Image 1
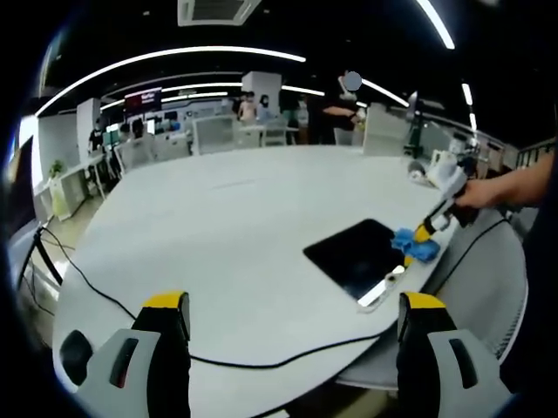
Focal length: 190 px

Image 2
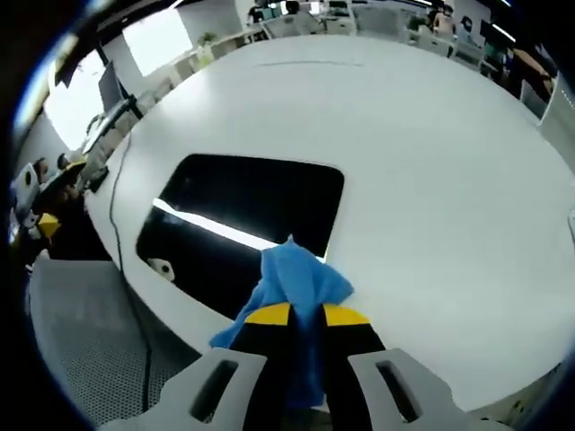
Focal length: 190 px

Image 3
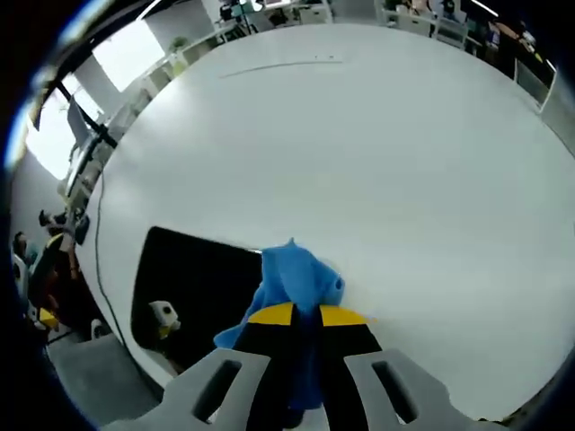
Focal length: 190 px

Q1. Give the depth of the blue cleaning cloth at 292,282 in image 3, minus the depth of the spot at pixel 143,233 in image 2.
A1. -0.075 meters.

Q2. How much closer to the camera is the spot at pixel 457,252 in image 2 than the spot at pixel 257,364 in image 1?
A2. 0.032 meters.

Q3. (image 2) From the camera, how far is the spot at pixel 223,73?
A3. 0.446 meters.

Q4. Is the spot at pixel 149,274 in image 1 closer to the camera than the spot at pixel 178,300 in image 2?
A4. No.

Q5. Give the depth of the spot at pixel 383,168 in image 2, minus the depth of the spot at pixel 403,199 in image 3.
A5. 0.026 meters.

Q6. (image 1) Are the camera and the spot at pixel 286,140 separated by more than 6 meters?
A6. No.

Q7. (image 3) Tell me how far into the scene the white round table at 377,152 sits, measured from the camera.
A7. 0.169 meters.

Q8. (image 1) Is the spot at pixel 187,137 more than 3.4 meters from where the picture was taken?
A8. No.

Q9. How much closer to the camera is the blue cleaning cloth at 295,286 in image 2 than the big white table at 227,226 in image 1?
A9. 0.283 meters.

